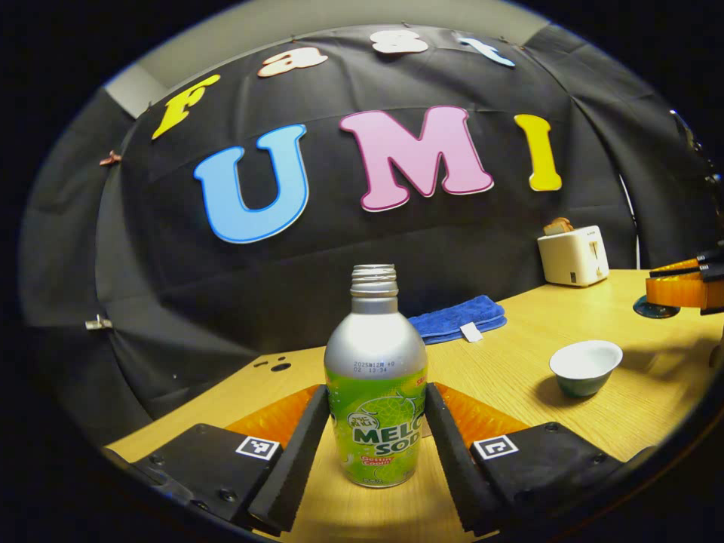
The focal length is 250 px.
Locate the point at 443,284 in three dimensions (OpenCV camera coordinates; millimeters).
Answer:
(210, 38, 593)

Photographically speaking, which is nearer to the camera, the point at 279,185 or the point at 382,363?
the point at 382,363

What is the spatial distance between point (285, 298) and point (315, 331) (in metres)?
0.13

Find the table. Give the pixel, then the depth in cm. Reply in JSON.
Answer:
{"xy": [513, 362], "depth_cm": 28.2}

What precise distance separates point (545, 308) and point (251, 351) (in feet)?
2.60

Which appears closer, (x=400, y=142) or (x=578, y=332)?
(x=578, y=332)

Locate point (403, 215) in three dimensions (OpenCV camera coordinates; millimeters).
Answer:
(100, -155, 561)

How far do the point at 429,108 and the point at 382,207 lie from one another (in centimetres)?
37.5

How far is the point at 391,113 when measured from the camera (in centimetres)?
51.4

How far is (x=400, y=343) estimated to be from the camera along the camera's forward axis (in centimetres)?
11.5

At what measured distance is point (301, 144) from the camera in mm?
523

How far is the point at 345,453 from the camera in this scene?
0.12 meters

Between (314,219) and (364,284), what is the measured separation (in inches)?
18.41

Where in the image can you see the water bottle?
(375, 392)

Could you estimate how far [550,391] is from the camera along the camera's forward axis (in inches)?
6.93

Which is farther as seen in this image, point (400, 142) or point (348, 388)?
point (400, 142)

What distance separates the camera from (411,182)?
0.54m

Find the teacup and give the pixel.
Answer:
(585, 366)

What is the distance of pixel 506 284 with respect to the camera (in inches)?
23.73

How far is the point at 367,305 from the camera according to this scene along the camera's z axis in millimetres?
126
